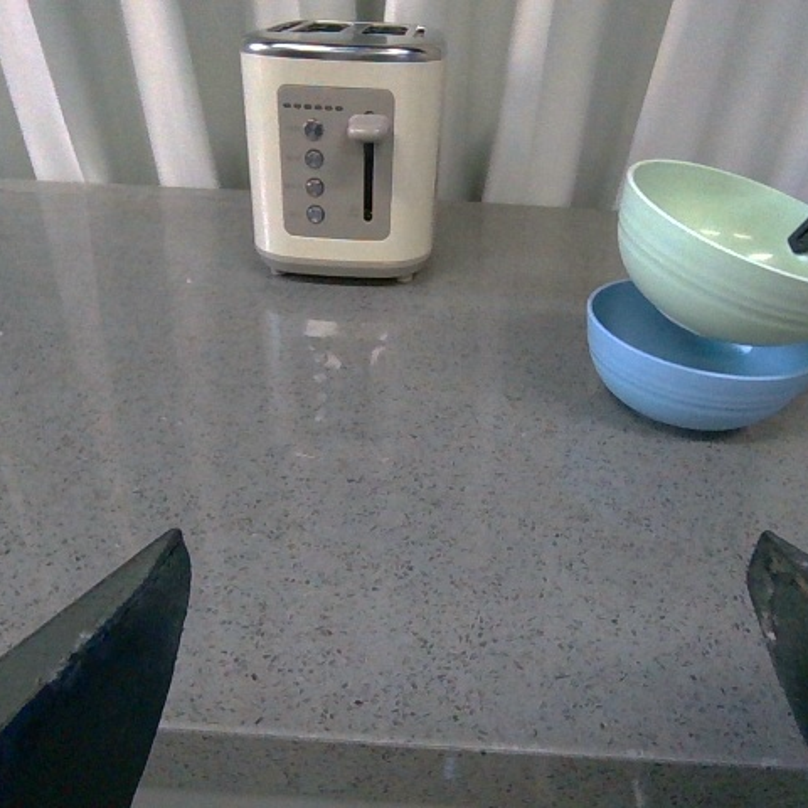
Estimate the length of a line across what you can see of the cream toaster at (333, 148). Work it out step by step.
Real size ≈ 14.1 cm
Edges: (248, 146), (437, 152)
Size in the image = sqrt((437 - 248)^2 + (152 - 146)^2) = 189 px
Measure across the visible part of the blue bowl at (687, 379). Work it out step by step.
Real size ≈ 11.3 cm
Edges: (588, 334), (794, 397)
Size in the image = sqrt((794 - 588)^2 + (397 - 334)^2) = 215 px
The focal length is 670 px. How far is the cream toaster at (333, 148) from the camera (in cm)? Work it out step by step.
Depth = focal length * real size / size in the image = 670 * 14.1 / 189 = 50.0 cm
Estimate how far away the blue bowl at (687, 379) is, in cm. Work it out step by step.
Depth = focal length * real size / size in the image = 670 * 11.3 / 215 = 35.2 cm
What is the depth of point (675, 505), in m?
0.335
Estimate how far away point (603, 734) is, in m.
0.232
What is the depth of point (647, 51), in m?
0.711
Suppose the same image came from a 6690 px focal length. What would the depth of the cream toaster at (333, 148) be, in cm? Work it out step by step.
Depth = focal length * real size / size in the image = 6690 * 14.1 / 189 = 499.1 cm
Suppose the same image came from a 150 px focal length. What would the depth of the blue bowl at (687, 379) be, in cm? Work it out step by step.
Depth = focal length * real size / size in the image = 150 * 11.3 / 215 = 7.9 cm
